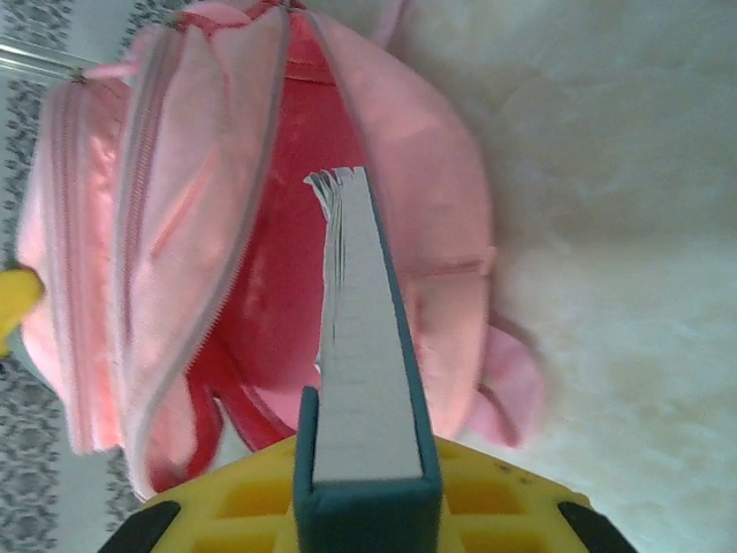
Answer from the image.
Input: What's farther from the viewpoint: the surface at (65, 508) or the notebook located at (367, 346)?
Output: surface at (65, 508)
